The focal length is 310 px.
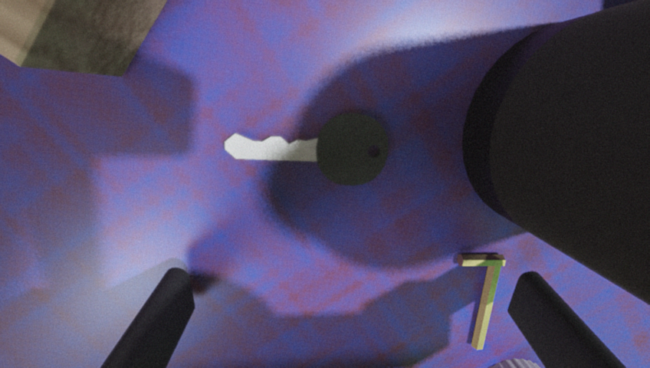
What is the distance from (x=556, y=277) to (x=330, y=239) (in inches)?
3.41

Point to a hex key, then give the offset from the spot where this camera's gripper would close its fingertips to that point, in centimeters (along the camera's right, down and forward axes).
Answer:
(486,293), offset (4.9, 0.5, 1.2)

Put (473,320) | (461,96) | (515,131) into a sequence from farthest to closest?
(473,320)
(461,96)
(515,131)

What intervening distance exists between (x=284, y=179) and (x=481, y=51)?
0.228ft

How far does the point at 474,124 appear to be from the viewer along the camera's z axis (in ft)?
0.299

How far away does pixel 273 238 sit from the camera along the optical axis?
0.335 feet

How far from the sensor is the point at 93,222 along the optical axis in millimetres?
96

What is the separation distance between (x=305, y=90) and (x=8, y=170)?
0.089 m

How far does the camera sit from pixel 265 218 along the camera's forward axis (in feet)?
0.328

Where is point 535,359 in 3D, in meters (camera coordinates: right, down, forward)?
(0.085, 0.071, 0.126)

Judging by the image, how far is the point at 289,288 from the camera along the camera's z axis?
10.8cm

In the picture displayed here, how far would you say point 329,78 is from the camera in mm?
90

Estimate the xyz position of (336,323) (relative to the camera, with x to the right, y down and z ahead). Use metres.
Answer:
(0.004, 0.051, 0.113)

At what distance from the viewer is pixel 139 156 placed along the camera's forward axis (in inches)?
3.60

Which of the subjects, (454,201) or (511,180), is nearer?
(511,180)

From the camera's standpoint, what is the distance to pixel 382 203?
0.102 meters

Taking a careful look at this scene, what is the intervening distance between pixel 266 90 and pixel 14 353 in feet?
0.409

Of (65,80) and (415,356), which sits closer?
(65,80)
